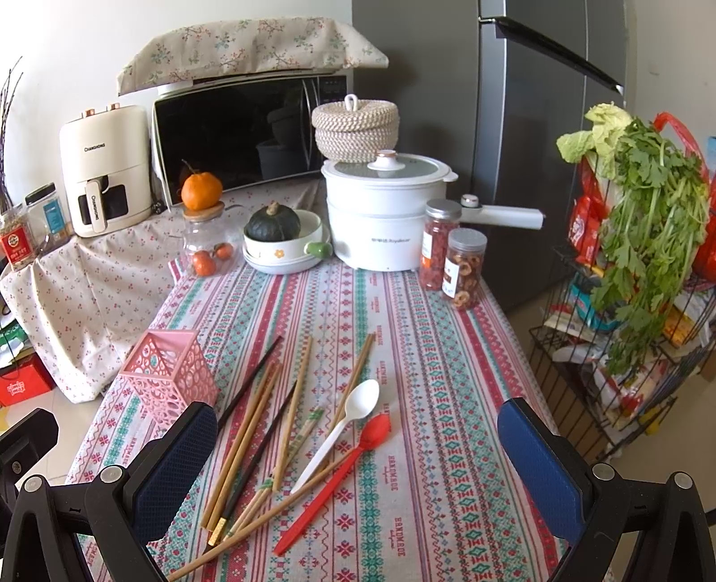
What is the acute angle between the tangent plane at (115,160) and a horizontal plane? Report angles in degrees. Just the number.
88

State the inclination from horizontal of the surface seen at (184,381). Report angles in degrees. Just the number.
86

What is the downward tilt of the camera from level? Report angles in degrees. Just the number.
34

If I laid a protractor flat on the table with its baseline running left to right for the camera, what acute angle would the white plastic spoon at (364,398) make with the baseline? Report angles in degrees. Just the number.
53

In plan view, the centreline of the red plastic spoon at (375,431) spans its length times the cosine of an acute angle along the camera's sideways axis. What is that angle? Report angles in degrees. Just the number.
57

